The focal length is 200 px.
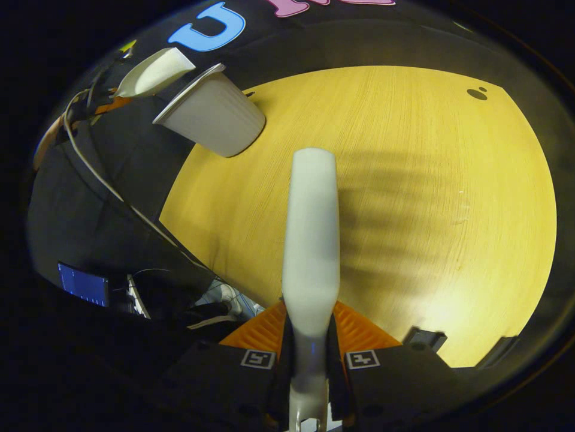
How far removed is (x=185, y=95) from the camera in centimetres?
25.4

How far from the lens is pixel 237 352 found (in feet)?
0.211

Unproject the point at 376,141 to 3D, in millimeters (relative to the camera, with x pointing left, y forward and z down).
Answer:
(-153, 287, -151)

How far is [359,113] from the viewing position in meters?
0.325

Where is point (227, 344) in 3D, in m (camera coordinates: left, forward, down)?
(0.034, 0.076, 0.076)

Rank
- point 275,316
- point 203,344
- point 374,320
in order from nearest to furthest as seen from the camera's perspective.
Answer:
point 203,344
point 275,316
point 374,320

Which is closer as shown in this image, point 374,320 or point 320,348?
point 320,348

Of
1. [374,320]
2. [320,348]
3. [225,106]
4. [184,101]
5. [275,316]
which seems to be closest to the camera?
[320,348]

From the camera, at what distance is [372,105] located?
31.3 cm

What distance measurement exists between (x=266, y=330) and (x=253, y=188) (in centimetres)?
34.5

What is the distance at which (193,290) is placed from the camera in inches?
50.53

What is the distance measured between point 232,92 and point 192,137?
0.150 m

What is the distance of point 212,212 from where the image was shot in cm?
45.4

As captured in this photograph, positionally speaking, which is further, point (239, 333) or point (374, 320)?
point (374, 320)

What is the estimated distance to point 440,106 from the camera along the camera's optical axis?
22.8cm

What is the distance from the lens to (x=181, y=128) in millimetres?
334

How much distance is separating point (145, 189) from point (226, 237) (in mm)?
652

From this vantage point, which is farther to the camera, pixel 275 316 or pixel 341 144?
pixel 341 144

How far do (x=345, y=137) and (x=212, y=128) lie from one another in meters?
0.288

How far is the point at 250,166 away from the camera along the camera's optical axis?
43.3 centimetres

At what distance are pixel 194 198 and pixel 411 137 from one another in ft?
1.873

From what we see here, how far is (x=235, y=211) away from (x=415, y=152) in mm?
374

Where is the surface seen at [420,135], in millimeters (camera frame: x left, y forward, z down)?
(-225, 243, -162)
